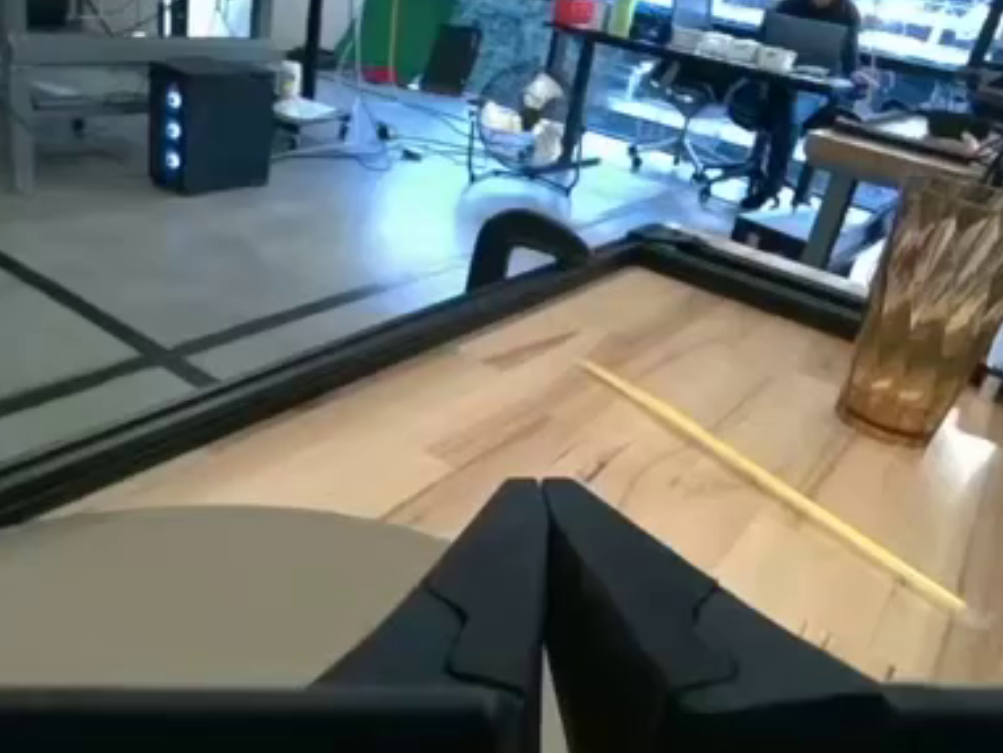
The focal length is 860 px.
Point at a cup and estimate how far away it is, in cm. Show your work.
Position in the image: (972, 233)
Edge pixels: (902, 441), (987, 187)
Apparent size = sqrt((987 - 902)^2 + (441 - 187)^2) = 268 px
True size: about 16.2 cm
Distance from the camera = focal length * true size / apparent size = 860 * 16.2 / 268 = 52.0 cm
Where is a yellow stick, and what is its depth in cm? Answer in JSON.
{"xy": [638, 396], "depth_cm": 54.0}
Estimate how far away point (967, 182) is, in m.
0.497
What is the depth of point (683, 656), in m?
0.063
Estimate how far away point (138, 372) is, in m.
2.104
